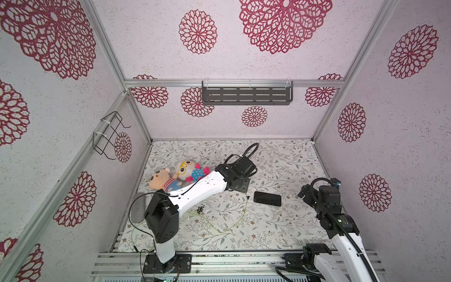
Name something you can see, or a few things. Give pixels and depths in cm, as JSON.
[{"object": "black smartphone", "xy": [258, 196], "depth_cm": 96.6}]
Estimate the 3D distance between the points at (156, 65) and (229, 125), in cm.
55.0
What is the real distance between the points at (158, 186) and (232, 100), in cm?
60.7
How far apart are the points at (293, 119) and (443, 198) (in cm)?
75.8
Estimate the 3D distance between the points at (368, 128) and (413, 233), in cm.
45.3
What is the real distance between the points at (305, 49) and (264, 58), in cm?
19.0
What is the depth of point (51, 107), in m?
0.566
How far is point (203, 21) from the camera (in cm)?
75.0
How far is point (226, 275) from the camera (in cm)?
73.4
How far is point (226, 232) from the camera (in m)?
0.844
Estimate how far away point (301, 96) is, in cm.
103.8
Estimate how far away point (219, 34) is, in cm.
78.6
